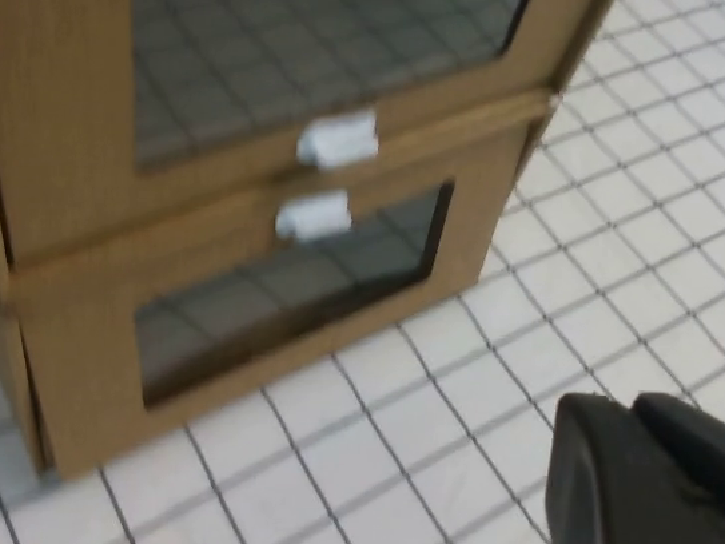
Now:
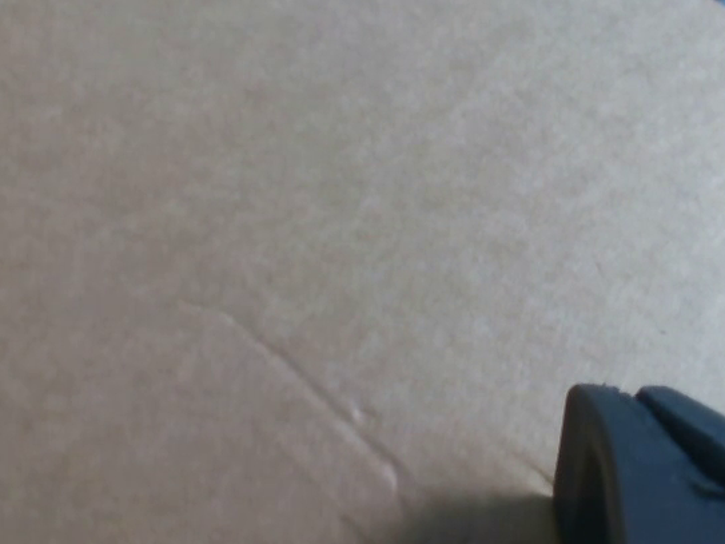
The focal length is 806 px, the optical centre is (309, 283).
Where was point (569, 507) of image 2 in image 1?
on the gripper
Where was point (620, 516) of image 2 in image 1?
on the gripper
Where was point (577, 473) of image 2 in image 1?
on the gripper
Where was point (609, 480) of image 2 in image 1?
on the gripper
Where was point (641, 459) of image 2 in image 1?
on the gripper
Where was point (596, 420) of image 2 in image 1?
on the gripper
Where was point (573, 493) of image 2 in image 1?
on the gripper
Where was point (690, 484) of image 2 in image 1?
on the gripper
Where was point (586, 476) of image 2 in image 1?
on the gripper
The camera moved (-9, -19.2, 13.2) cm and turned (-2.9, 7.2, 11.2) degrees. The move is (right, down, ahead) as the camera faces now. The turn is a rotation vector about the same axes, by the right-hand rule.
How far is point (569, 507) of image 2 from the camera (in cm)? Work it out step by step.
In image 1: it moves with the camera, so can't triangulate
Estimated depth ≈ 11.1 cm
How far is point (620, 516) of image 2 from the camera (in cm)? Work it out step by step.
In image 1: it moves with the camera, so can't triangulate
Estimated depth ≈ 7.9 cm
